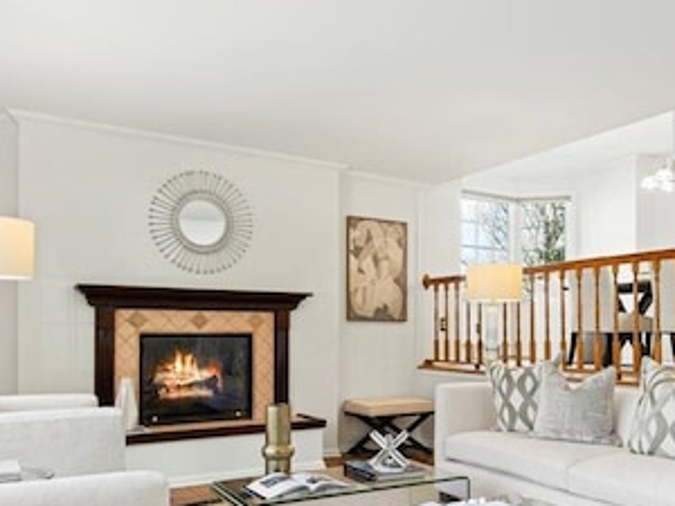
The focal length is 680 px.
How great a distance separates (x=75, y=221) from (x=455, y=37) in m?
2.83

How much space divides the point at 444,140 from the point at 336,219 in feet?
3.91

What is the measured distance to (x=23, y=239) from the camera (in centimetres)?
328

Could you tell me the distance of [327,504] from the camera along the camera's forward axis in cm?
380

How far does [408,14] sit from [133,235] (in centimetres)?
267

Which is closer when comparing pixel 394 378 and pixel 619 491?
pixel 619 491

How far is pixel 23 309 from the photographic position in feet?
14.9

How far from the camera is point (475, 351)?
5.97 meters

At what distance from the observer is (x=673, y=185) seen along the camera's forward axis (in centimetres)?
558

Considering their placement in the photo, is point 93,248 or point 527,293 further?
point 527,293

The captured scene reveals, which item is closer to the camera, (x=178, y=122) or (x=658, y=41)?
(x=658, y=41)

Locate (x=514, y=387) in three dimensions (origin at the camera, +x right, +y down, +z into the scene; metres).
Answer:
(1.03, 0.79, 3.87)

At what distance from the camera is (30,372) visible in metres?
4.49

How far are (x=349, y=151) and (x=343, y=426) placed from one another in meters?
2.25

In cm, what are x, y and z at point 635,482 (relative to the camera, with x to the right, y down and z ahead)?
(128, 98, 277)

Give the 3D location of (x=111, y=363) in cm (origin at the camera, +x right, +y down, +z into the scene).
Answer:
(-151, 75, 464)

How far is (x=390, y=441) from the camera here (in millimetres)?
3108

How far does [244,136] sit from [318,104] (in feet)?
2.89

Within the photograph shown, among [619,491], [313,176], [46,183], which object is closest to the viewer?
[619,491]

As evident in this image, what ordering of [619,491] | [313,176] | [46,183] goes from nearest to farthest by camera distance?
[619,491] < [46,183] < [313,176]

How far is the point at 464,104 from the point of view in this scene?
4258 mm

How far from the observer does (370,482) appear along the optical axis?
2819 mm

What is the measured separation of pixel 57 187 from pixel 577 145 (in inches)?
179
